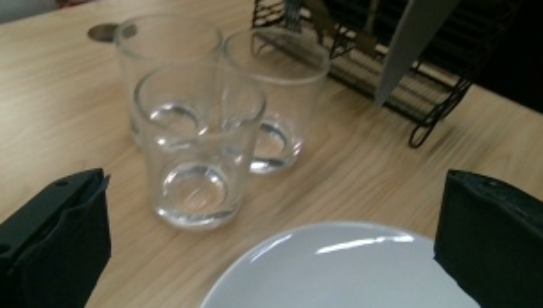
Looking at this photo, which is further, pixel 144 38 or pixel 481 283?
pixel 144 38

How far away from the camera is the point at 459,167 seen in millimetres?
343

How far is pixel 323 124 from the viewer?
1.172 feet

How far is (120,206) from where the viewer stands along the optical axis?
0.830 feet

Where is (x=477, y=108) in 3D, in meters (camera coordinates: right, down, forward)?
(0.210, -0.046, 0.419)

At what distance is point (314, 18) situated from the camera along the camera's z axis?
0.391m

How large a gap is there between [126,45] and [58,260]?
0.227m

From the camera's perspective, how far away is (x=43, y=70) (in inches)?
13.94

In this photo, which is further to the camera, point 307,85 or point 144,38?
point 144,38

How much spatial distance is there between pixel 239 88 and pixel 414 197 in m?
0.162

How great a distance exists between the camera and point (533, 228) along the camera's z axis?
68mm

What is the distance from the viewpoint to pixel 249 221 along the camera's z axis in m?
0.263

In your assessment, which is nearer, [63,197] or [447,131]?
[63,197]

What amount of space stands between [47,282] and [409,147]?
33.1 cm

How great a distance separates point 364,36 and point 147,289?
27.1 centimetres

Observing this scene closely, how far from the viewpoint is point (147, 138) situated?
0.662 feet

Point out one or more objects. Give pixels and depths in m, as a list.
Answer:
- basket (432,86): 0.426 m

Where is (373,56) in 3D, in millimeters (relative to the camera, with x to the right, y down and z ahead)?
(95, -91, 377)
